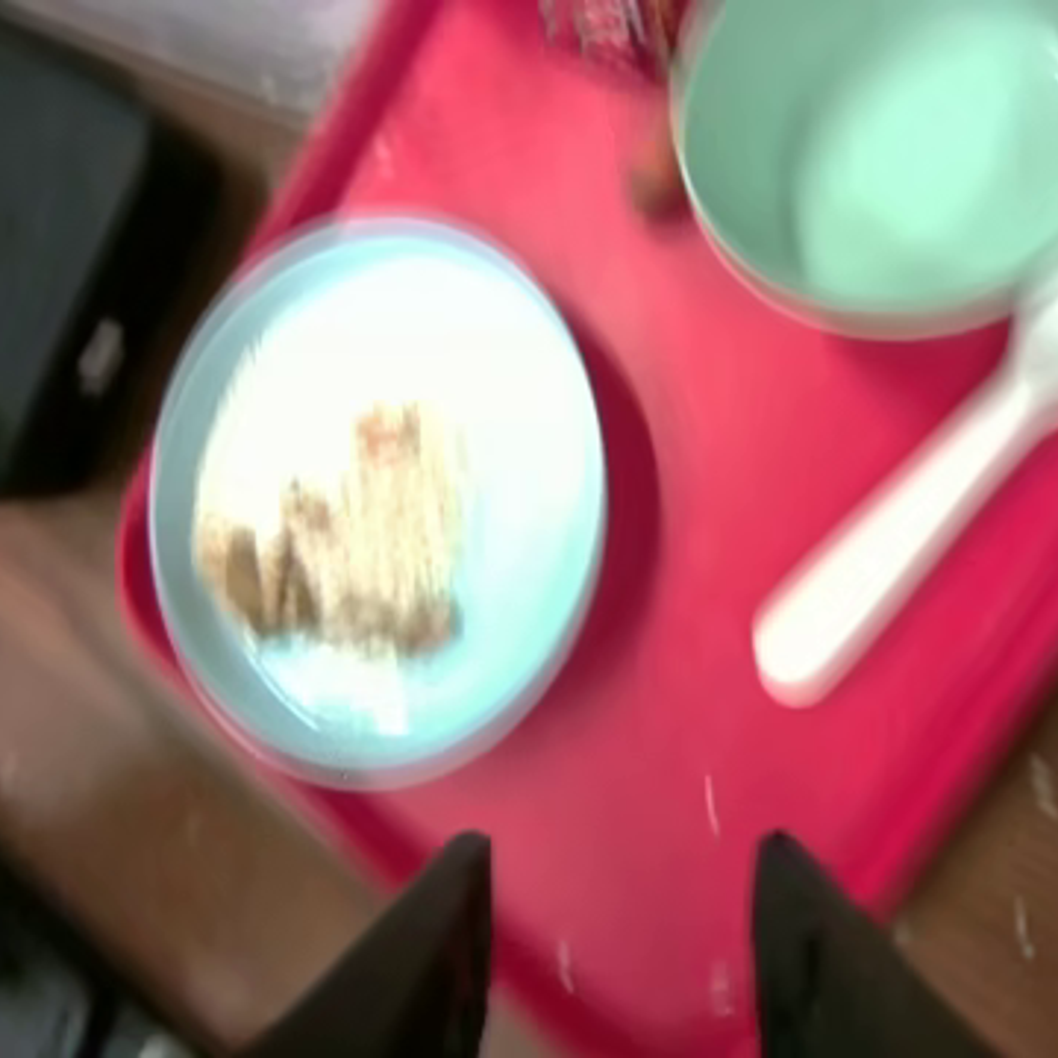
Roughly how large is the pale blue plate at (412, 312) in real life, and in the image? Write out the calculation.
True size ≈ 18.9 cm
Edges: (377, 221), (377, 786)
Size in the image = 786 − 221 = 565 px
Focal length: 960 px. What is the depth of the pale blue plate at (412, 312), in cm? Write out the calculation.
Distance from the camera = focal length × true size / size in the image = 960 × 18.9 / 565 = 32.1 cm
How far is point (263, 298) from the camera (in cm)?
34.6
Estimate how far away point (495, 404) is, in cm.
31.5
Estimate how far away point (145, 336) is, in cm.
38.3
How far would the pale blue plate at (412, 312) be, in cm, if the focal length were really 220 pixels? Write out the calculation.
Distance from the camera = focal length × true size / size in the image = 220 × 18.9 / 565 = 7.4 cm
